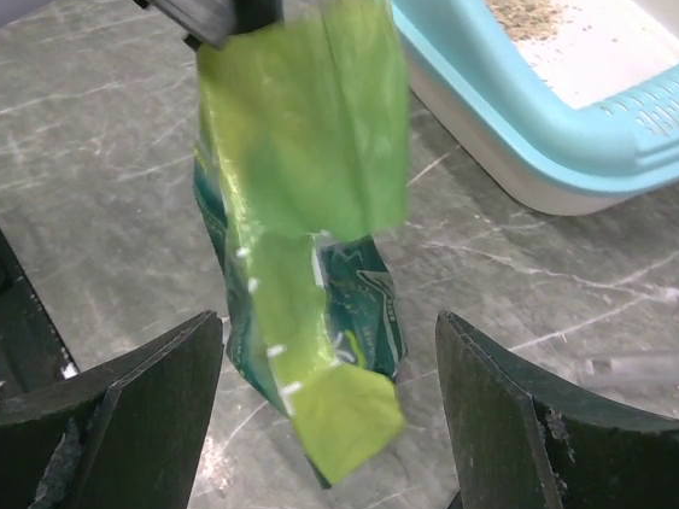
1. how much behind the translucent whitish scoop handle at <655, 364> is the spot at pixel <416, 203>
(Unit: centimetres) Return JSON.
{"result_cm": 8.5}
2. how much behind the spot at pixel <188, 374> is the spot at pixel <115, 264>
(Unit: centimetres) Return JSON.
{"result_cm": 32.7}
3. how much behind the spot at pixel <641, 396> is the spot at pixel <24, 132>
(Unit: centimetres) Return JSON.
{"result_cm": 15.3}
4. how much behind the spot at pixel <235, 186> is the spot at pixel <407, 30>
(Unit: centimetres) Return JSON.
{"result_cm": 19.7}
5. How far apart are the translucent whitish scoop handle at <655, 364> and the spot at pixel <24, 132> in real space, point to point (centimetres)? Return JSON.
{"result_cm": 65.3}
6. What's the length of the vector from the spot at pixel <641, 396> to the spot at pixel <235, 186> (centimetres)? Return JSON.
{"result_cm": 35.2}
